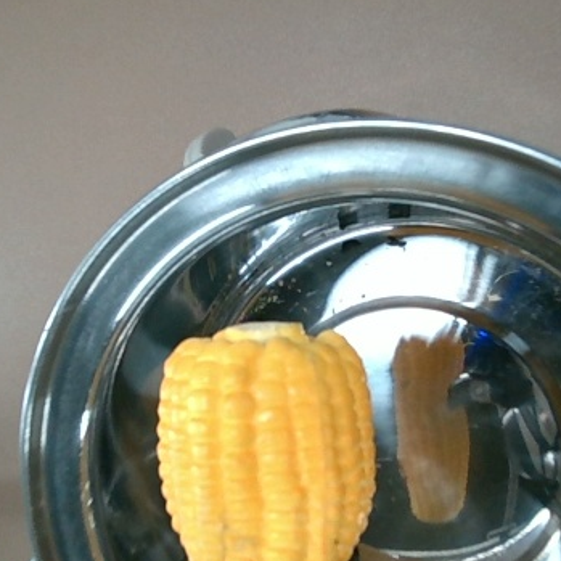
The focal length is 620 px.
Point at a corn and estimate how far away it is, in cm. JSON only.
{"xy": [266, 428], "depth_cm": 12.5}
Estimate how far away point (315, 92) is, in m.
0.295
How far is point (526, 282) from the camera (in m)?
0.225
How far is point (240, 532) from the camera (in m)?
0.126
